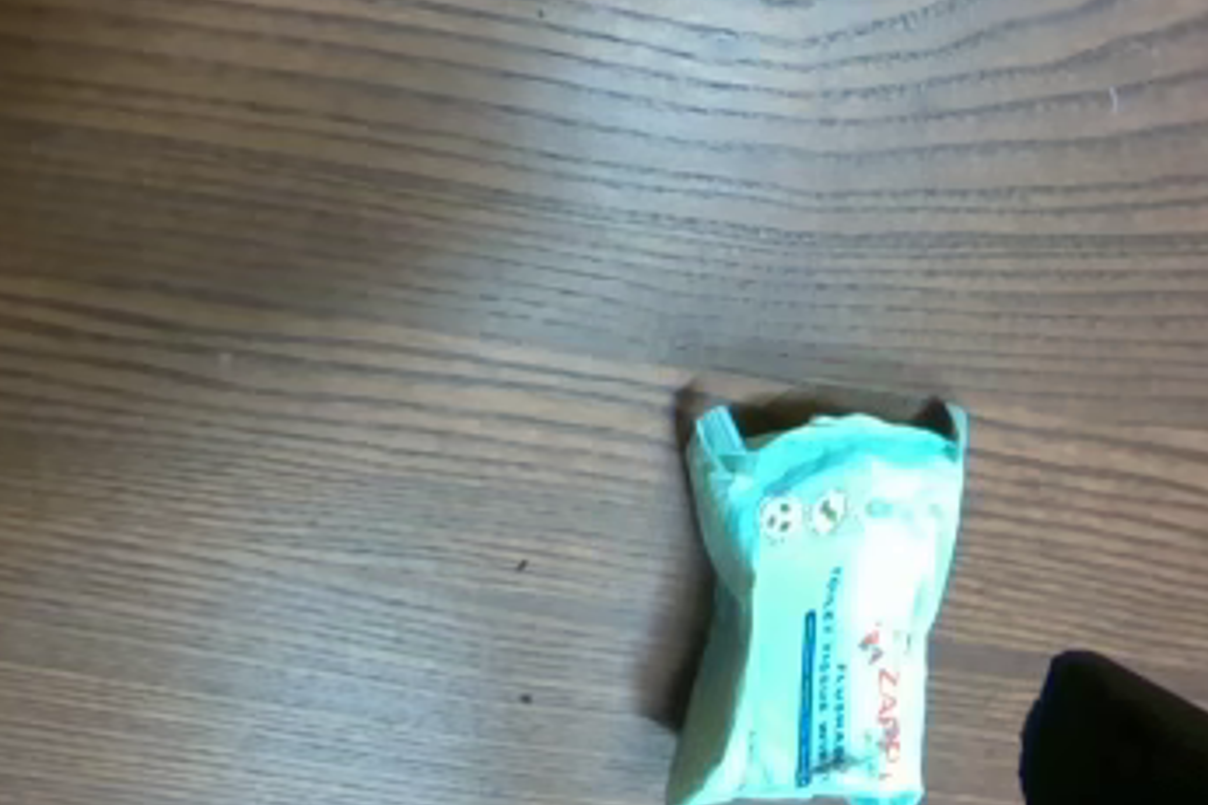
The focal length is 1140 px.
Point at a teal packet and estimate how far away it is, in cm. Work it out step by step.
Location: (824, 498)
Edge pixels: (807, 795), (828, 417)
Span in the image = √((828 − 807)² + (795 − 417)²) = 379 px
True span ≈ 10.0 cm
Depth = focal length × true span ÷ span in the image = 1140 × 10.0 ÷ 379 = 30.1 cm
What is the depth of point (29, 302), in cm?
29.0
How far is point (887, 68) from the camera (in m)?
0.28
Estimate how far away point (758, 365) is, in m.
0.30
